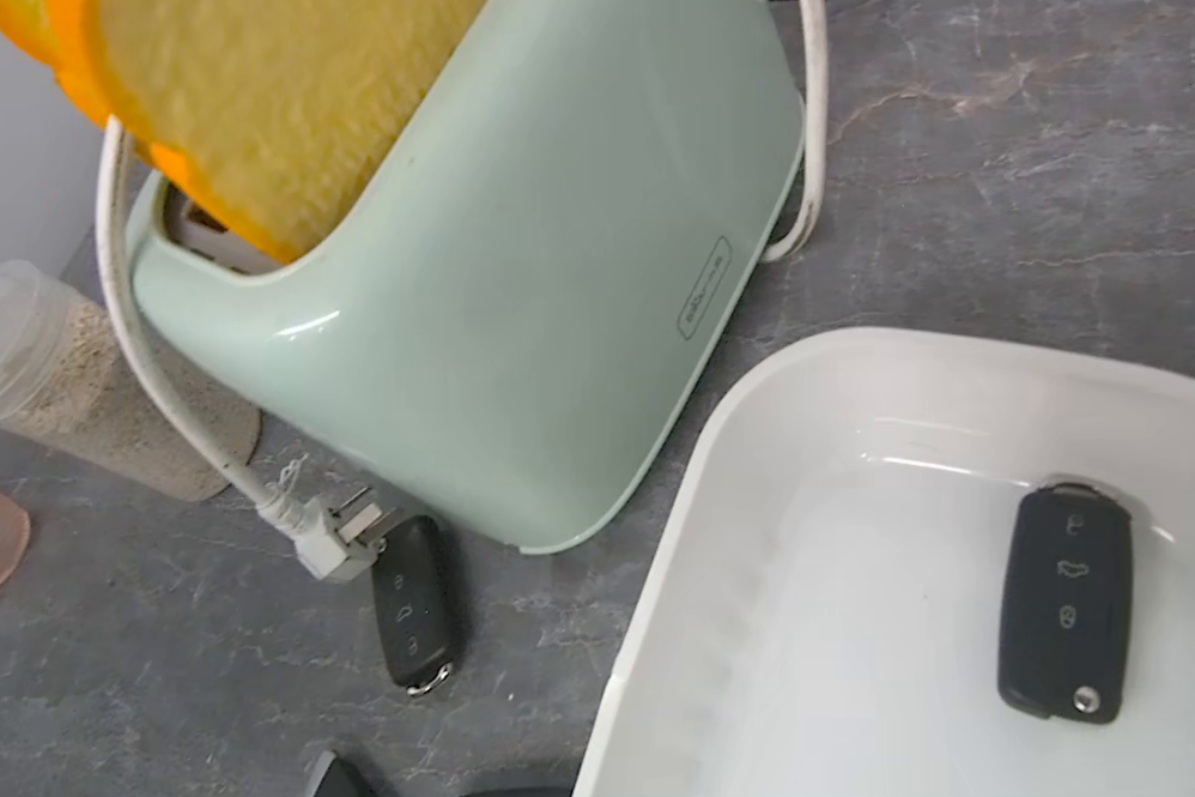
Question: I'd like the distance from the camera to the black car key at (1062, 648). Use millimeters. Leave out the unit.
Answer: 233

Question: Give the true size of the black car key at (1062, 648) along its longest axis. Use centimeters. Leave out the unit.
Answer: 6.6

